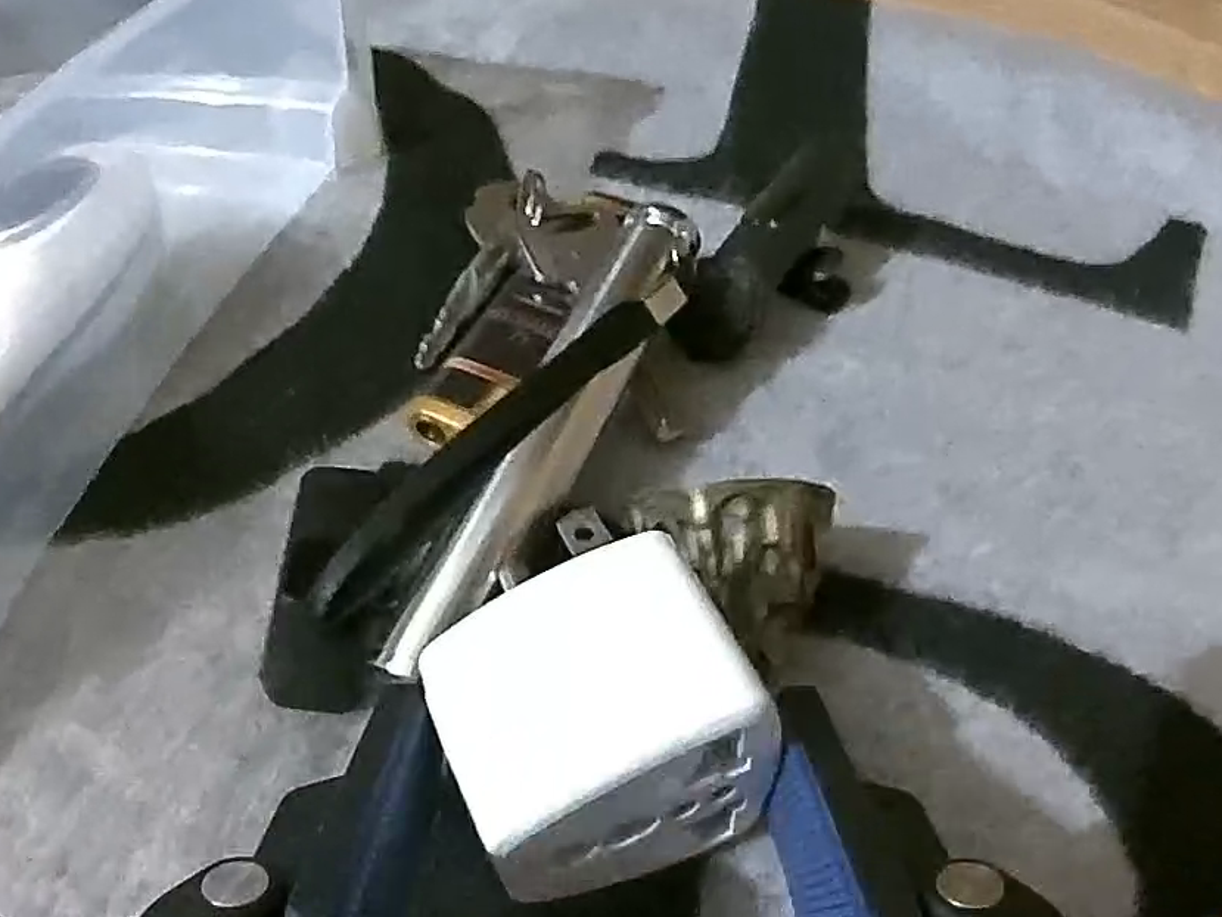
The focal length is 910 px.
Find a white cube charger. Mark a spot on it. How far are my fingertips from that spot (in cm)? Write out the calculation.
Where the fingertips would meet: pixel (598, 744), depth ≈ 12.9 cm
White cube charger: pixel (605, 709), depth ≈ 9.9 cm
Forward = object depth - fingertip depth = 9.9 - 12.9 = -3.0 cm
Right of the fingertips ≈ 0.0 cm
Down from the fingertips ≈ -1.2 cm
Straight-line distance = √(forward² + right² + down²) = √((-3.0)² + 0.0² + (-1.2)²) = 3.2 cm
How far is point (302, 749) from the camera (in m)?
0.131
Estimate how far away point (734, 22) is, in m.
0.282
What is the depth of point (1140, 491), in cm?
16.6
